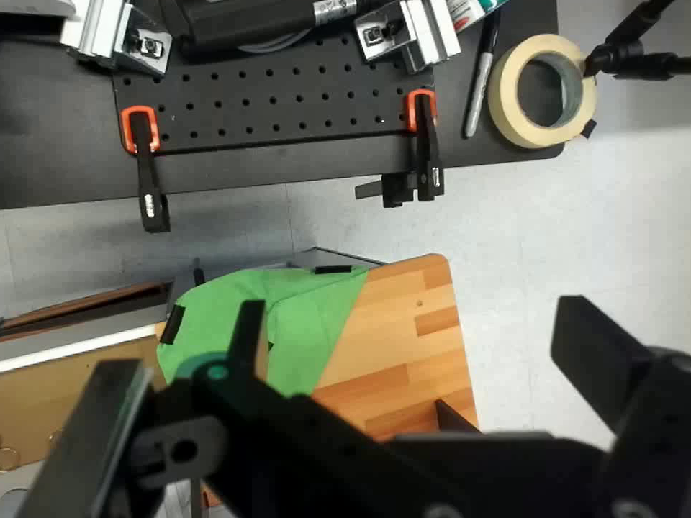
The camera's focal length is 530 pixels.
Between the spot at pixel (x=96, y=453) and the spot at pixel (x=338, y=202), the lens is nearest to the spot at pixel (x=96, y=453).
The spot at pixel (x=147, y=171) sits 475mm from the camera.
Of the towel at (x=312, y=324) and the black table at (x=45, y=152), the more remote from the camera is the towel.
The spot at pixel (x=284, y=213) sits 1239mm from the camera.
Seen from the camera, the spot at pixel (x=458, y=458) lies at a depth of 91mm.
Between the spot at pixel (x=250, y=125) and the spot at pixel (x=52, y=409), the more distant from the lens is the spot at pixel (x=52, y=409).
Straight-line distance, the black table at (x=45, y=152) to the towel at (x=312, y=324): 340mm.
The distance of the spot at pixel (x=147, y=171) from the spot at pixel (x=458, y=458) is about 447mm.
